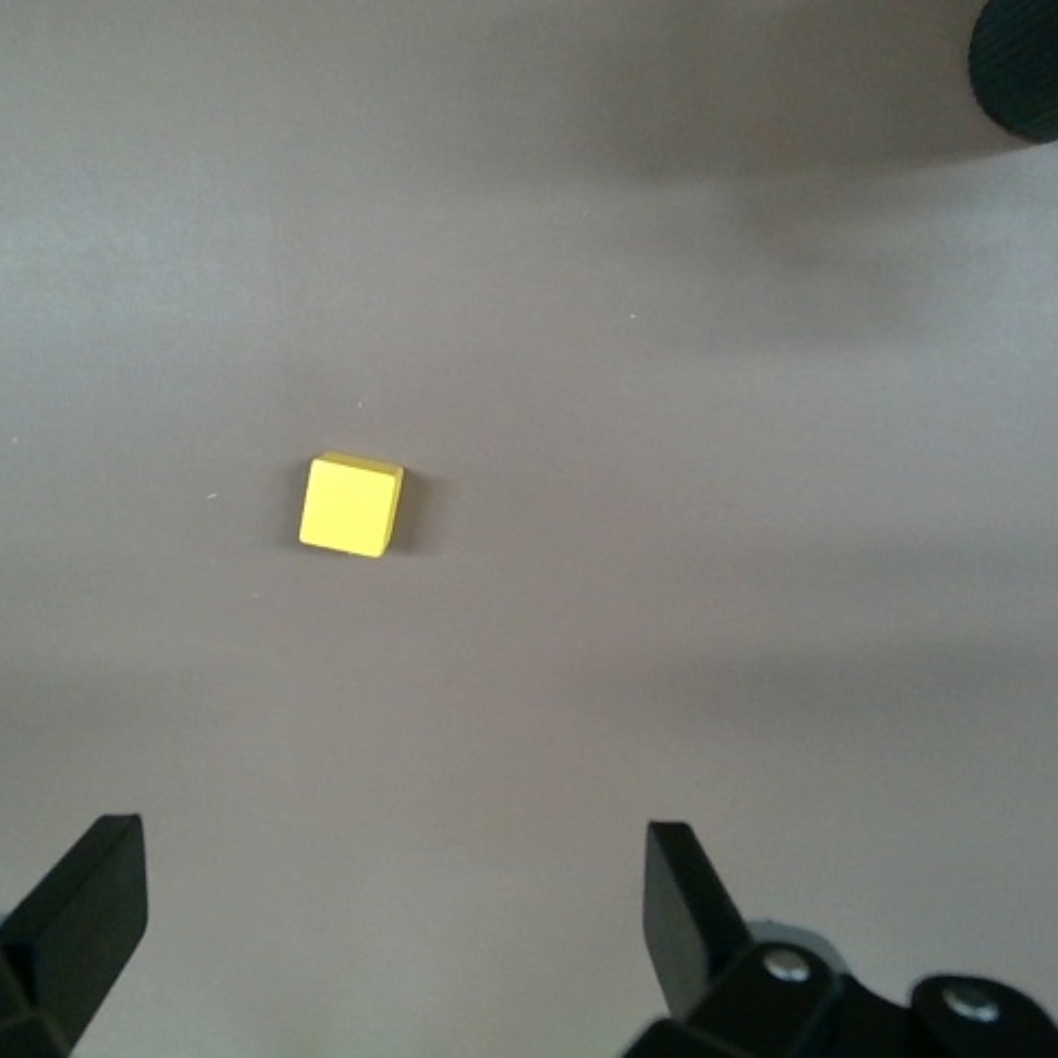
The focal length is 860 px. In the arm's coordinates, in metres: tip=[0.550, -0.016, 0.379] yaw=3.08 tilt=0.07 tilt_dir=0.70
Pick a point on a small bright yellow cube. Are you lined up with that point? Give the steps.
Small bright yellow cube: at (353, 494)
Going straight down, the gripper lands at: (466, 529)
Gap right in the image ≈ -0.063 m
Gap up in the image ≈ 0.028 m
Image right, in the arm's axes = (cos(yaw), sin(yaw)) = (cos(3.08), sin(3.08)) = (-0.998, 0.062)
Image up, in the arm's axes = (-sin(yaw), cos(yaw)) = (-0.062, -0.998)
Move = gap right * image right + gap up * image up = -0.063 * (-0.998, 0.062) + 0.028 * (-0.062, -0.998) = (0.061, -0.032) m
New position = tip + move = (0.550, -0.016) + (0.061, -0.032) = (0.611, -0.048) m
Distance to move = sqrt(0.061^2 + (-0.032)^2) = 0.069 m
Lined up (within 0.02 m)? 0.069 >= 0.02, so no
